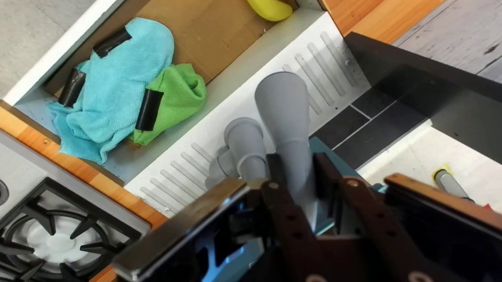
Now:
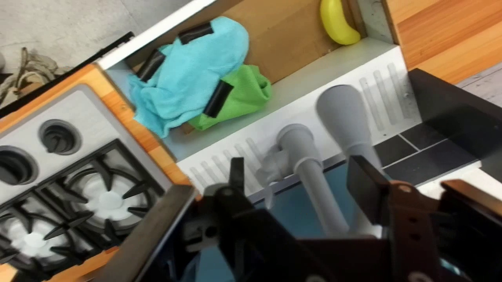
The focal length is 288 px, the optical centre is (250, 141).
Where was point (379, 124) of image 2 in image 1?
[328, 98]
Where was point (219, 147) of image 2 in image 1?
[165, 160]
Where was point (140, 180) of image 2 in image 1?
[85, 215]
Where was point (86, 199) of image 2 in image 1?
[31, 249]
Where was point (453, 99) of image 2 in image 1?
[389, 59]
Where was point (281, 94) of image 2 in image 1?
[221, 88]
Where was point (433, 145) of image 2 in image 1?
[384, 111]
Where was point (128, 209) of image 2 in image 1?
[81, 248]
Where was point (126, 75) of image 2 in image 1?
[45, 104]
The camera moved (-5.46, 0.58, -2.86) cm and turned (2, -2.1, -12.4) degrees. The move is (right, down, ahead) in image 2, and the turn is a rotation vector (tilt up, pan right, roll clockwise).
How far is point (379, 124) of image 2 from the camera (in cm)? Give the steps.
Match in image 1: (328, 98)
Lens distortion: small
Corrected for the turn = (328, 98) rotated by (-2, 2.1, 12.4) degrees = (345, 127)
Shift in x = 345 - 379 = -34 px
Pixels from centre = 345 - 250 = 95 px
Depth = (focal length × move right - pixels from centre × move ahead) / shift = (288 × (-5.46) - 95 × (-2.86)) / (-34) = (-1572.48 - (-271.7)) / (-34) = -1300.78 / (-34) = 38.3 cm
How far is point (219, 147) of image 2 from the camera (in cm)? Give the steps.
Match in image 1: (165, 160)
Lens distortion: small
Corrected for the turn = (165, 160) rotated by (-2, 2.1, 12.4) degrees = (173, 152)
Shift in x = 173 - 219 = -46 px
Pixels from centre = 173 - 250 = -77 px
Depth = (focal length × move right - pixels from centre × move ahead) / shift = (288 × (-5.46) - (-77) × (-2.86)) / (-46) = (-1572.48 - 220.22) / (-46) = -1792.7 / (-46) = 39.0 cm
